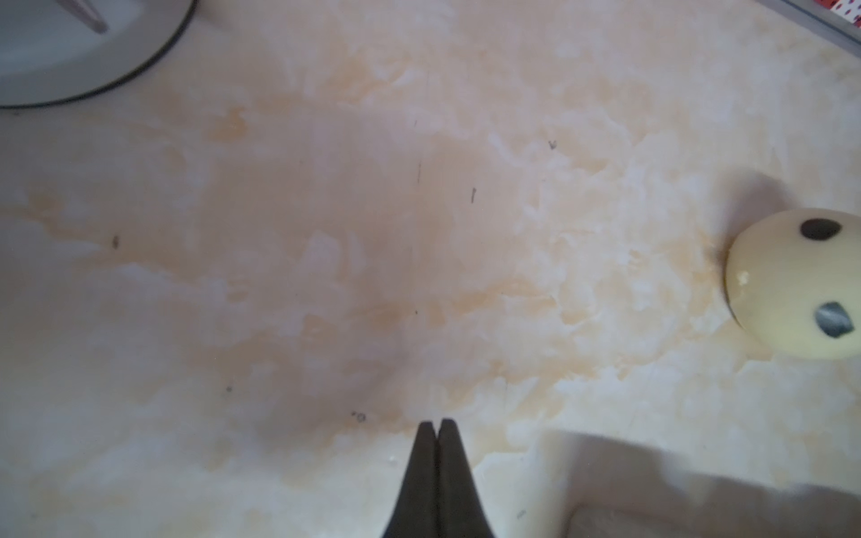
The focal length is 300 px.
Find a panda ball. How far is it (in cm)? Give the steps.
Position in the image: (793, 260)
Opposite edges: (793, 209), (793, 355)
Size in pixels = 355 - 209 = 146 px
True size: about 6.5 cm
Distance from the camera = focal length * true size / size in pixels = 300 * 6.5 / 146 = 13.4 cm
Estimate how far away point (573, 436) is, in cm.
13.2
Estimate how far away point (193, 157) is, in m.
0.108
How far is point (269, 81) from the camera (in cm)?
11.6
